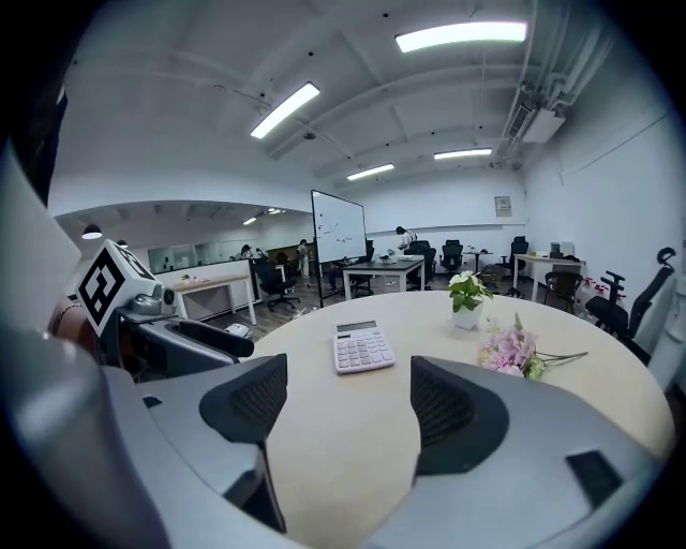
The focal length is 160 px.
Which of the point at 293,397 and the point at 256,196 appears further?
the point at 256,196

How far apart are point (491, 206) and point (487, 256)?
1453mm

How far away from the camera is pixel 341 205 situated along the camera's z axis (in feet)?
7.620

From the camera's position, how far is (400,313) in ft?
1.851

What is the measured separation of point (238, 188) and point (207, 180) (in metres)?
0.674

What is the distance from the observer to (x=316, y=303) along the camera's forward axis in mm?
3150

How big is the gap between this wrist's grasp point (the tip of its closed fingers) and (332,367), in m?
0.254

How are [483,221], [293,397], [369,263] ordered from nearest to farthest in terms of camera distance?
[293,397], [369,263], [483,221]

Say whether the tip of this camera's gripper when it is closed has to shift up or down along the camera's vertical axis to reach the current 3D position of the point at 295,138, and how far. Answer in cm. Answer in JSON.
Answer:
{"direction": "up", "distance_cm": 305.9}

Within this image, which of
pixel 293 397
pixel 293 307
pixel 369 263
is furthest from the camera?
pixel 293 307

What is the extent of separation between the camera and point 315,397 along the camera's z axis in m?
0.237

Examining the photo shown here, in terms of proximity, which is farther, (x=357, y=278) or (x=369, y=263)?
(x=357, y=278)

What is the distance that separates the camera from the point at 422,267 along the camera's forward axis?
2.513 metres

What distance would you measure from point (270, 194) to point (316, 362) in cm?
423.8

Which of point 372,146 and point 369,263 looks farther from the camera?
point 372,146

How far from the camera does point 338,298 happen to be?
325.4 centimetres

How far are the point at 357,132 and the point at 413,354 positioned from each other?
4252 mm

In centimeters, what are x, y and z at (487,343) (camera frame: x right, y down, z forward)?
(28.9, 13.7, 25.5)

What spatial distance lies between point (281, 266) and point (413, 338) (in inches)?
153.88

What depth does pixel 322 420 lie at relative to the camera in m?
0.190

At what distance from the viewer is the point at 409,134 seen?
2847mm

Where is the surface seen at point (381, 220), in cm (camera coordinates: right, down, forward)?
(118.0, -189.2, 521.0)

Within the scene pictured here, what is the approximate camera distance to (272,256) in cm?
562.4

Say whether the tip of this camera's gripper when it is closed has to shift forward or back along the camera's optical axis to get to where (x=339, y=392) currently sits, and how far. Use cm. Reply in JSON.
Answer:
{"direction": "forward", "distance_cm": 13.9}

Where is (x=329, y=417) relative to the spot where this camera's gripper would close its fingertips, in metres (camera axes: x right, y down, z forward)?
(-0.017, 0.157, 0.090)

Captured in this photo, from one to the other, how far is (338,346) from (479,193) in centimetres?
560.1

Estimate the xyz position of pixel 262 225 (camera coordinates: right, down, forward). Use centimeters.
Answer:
(-320.7, -195.2, 565.2)
